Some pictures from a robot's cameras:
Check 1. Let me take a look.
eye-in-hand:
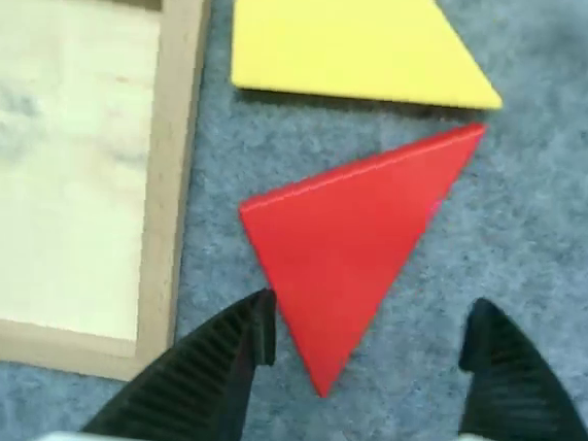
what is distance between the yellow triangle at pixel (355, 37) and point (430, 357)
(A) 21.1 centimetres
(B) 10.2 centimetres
(B) 10.2 centimetres

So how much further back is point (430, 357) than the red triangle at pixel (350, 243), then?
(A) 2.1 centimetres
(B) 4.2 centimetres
(A) 2.1 centimetres

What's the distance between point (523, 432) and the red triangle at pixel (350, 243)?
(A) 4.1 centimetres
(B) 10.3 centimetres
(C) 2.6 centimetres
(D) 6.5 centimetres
(D) 6.5 centimetres

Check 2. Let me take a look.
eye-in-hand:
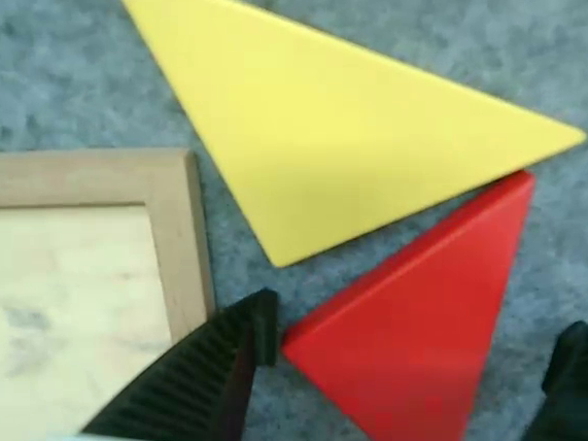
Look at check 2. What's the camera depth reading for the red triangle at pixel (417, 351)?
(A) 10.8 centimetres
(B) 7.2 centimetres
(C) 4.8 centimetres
(A) 10.8 centimetres

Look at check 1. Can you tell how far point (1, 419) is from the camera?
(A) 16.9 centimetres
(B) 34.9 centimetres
(A) 16.9 centimetres

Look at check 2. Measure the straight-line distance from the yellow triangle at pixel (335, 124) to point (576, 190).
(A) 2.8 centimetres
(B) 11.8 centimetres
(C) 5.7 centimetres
(C) 5.7 centimetres

